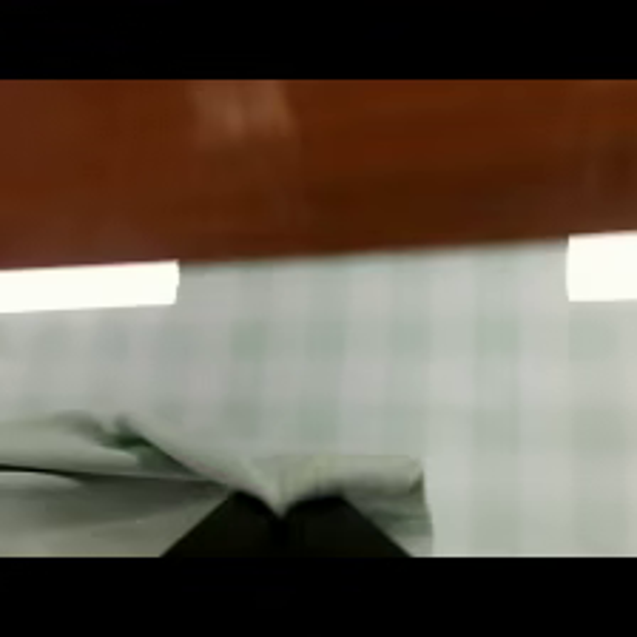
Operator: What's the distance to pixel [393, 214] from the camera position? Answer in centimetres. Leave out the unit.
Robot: 67.6
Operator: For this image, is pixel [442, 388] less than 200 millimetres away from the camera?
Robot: No
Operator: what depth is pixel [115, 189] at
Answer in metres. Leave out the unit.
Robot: 0.712
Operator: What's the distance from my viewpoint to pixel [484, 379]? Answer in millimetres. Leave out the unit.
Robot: 578
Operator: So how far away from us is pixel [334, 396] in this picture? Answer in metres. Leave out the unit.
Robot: 0.615
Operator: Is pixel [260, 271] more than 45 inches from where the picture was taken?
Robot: No
